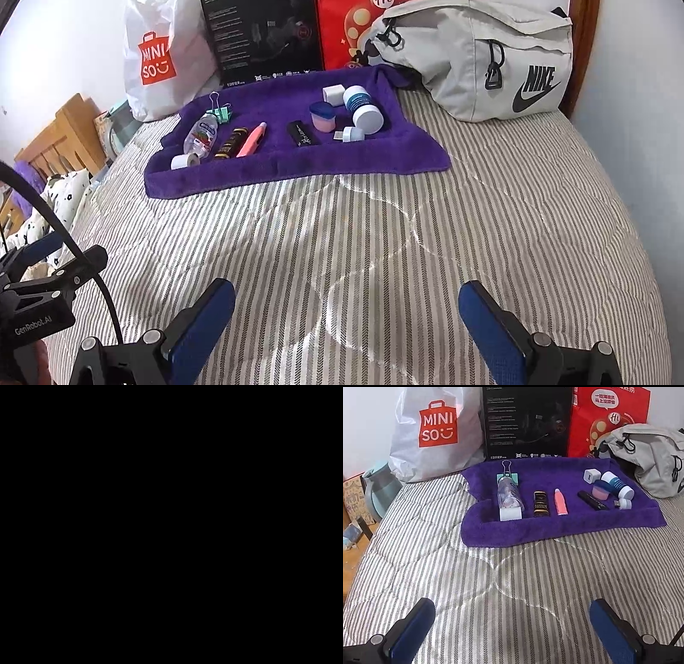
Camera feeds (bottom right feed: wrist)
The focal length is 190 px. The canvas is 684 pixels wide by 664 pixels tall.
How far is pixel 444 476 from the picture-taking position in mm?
433

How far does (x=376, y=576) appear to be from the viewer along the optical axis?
0.23 meters

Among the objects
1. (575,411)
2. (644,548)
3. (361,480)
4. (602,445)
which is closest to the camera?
(644,548)

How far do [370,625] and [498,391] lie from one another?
1.637 feet

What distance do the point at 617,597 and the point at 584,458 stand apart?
341 millimetres

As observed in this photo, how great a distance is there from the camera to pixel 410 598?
202 millimetres

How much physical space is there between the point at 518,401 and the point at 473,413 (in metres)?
0.11

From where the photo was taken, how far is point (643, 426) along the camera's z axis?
0.30 metres

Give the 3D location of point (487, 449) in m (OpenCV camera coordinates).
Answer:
(-0.067, -0.196, 0.448)

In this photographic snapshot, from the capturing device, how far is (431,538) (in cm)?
28.2

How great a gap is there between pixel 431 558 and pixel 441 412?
0.29 meters

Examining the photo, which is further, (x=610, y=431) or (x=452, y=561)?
(x=610, y=431)

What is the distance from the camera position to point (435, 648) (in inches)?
6.15

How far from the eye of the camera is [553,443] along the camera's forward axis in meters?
0.44

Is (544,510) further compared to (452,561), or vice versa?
(544,510)

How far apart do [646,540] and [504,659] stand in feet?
0.96

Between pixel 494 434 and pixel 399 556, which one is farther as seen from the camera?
pixel 494 434

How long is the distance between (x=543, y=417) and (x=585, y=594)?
39.6 cm

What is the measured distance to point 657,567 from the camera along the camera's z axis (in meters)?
0.22

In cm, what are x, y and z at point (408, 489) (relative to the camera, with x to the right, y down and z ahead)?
(-26.4, -9.8, 40.8)

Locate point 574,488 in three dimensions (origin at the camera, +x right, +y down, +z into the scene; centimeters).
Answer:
(12.6, -7.9, 36.9)

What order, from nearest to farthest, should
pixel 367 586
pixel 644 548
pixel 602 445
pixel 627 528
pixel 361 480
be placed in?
pixel 367 586 < pixel 644 548 < pixel 627 528 < pixel 602 445 < pixel 361 480

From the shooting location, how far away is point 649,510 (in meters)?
0.27
